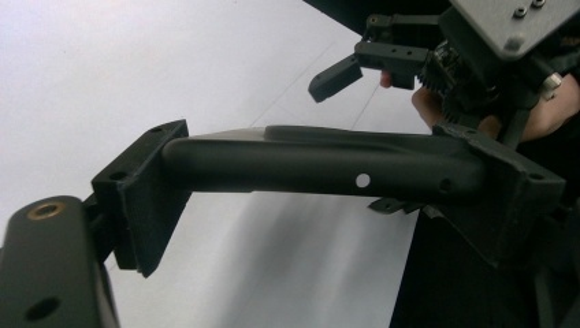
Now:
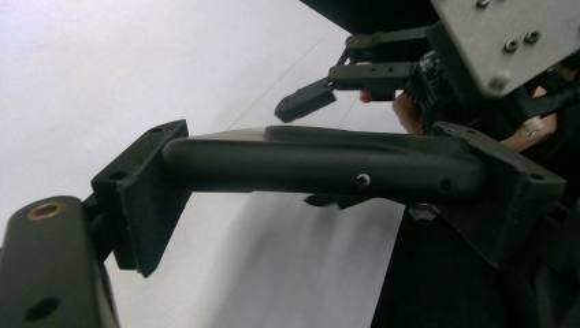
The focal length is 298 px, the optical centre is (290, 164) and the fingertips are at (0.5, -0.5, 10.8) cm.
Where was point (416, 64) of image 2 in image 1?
[431, 54]
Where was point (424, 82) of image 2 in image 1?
[441, 69]
